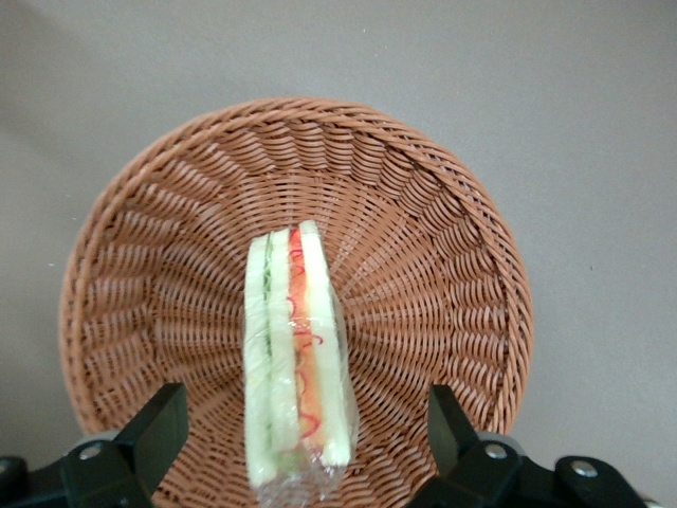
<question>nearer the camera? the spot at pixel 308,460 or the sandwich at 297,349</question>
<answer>The spot at pixel 308,460 is closer to the camera.</answer>
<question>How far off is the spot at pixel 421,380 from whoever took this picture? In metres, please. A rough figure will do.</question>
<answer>Somewhere near 0.30 m.</answer>
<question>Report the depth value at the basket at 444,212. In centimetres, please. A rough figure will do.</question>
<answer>The basket at 444,212 sits about 26 cm away.</answer>
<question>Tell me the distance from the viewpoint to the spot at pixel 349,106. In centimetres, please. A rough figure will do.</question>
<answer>24 cm.</answer>
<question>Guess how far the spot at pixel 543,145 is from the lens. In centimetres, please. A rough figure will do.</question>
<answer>Maybe 30 cm.</answer>
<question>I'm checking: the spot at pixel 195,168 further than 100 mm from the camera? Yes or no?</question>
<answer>yes</answer>
